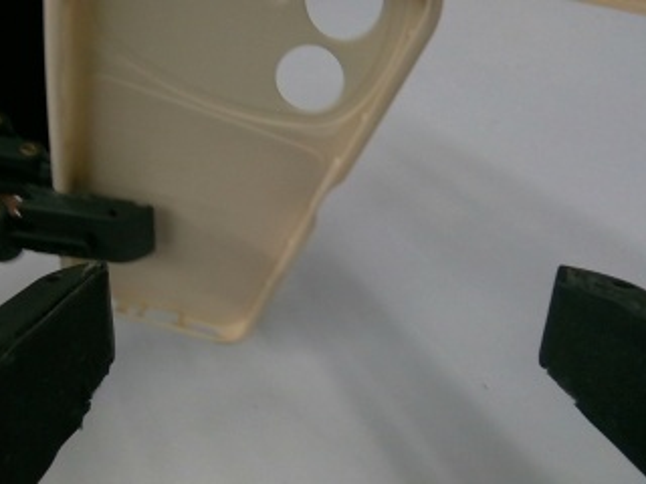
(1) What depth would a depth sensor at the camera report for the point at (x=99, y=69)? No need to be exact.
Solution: From the viewpoint of this photo, the point at (x=99, y=69) is 11 centimeters away.
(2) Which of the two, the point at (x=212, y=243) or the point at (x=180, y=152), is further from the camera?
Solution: Between the point at (x=180, y=152) and the point at (x=212, y=243), the one that lies farther from the camera is the point at (x=212, y=243).
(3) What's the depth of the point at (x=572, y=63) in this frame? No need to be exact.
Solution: Along the camera's viewing axis, the point at (x=572, y=63) is 28 centimeters out.
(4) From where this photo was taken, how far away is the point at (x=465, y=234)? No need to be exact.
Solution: The camera is separated from the point at (x=465, y=234) by 23 centimeters.
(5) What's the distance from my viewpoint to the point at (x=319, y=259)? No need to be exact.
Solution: By my estimate, the point at (x=319, y=259) is 25 centimeters from the camera.
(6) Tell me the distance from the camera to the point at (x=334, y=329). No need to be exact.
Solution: The distance between the lens and the point at (x=334, y=329) is 22 centimeters.
